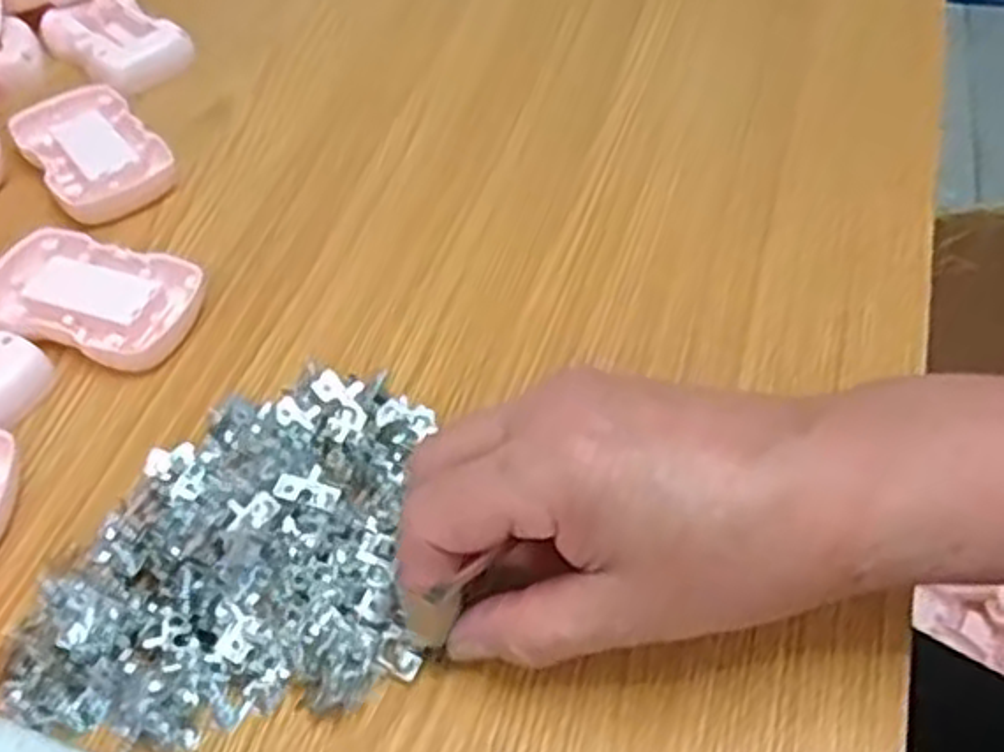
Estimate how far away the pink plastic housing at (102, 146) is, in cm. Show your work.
Endpoints: (55, 96), (138, 210)
Physical size ≈ 6.5 cm
Size in the image = √((138 - 55)² + (210 - 96)²) = 141 px
Focal length ≈ 1060 px
Depth = focal length × physical size / size in the image = 1060 × 6.5 / 141 = 48.9 cm
